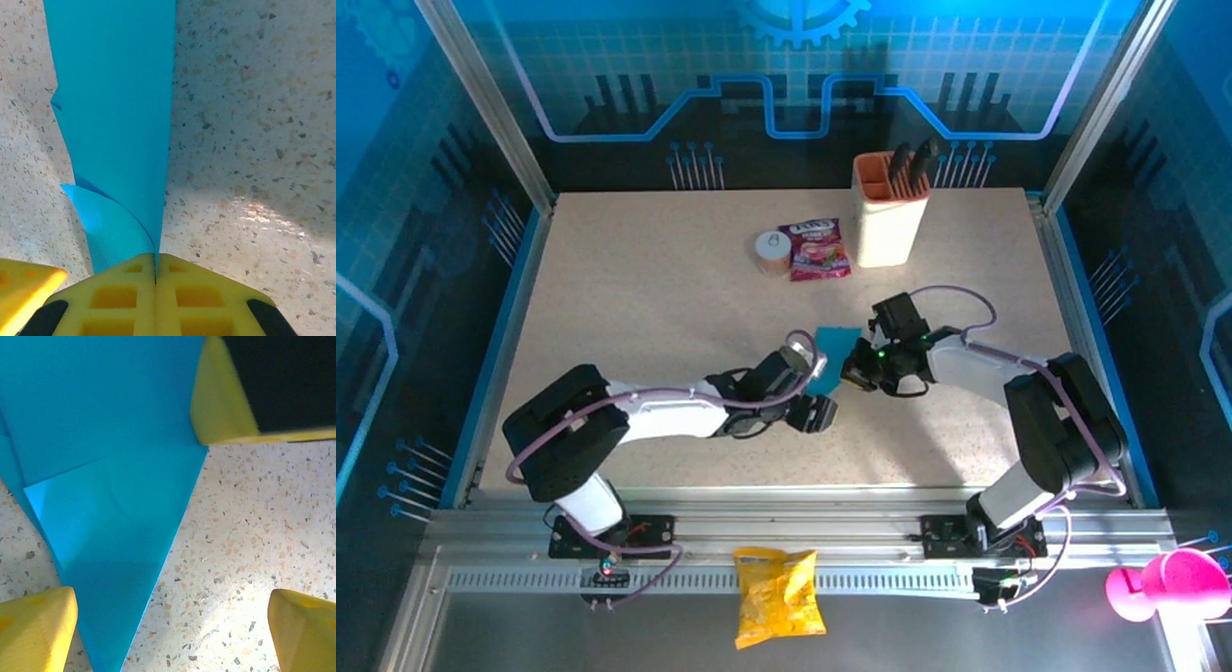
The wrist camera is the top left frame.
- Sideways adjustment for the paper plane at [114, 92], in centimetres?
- left by 1.7 centimetres
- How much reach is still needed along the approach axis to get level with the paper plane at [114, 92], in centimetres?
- 5.3 centimetres
